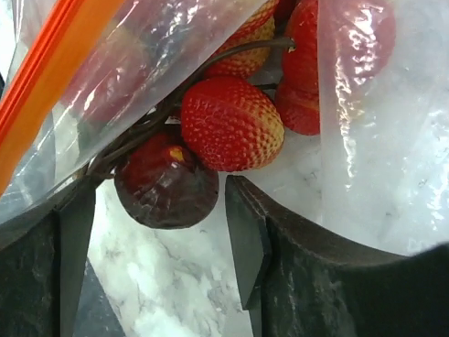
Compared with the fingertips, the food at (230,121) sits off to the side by 3 cm to the right.
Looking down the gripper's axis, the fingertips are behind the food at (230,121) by 1 cm.
